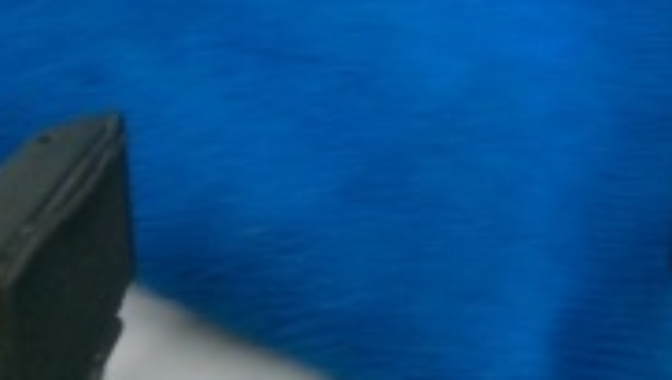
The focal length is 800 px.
the towel at pixel (348, 60) depth from viewpoint	15.3 centimetres.
lens-to-pixel (618, 348) distance	14.0 centimetres.
3D dist pixel (618, 348) to the towel at pixel (348, 60)	7.0 centimetres.
pixel (289, 245) depth value	13.7 centimetres.
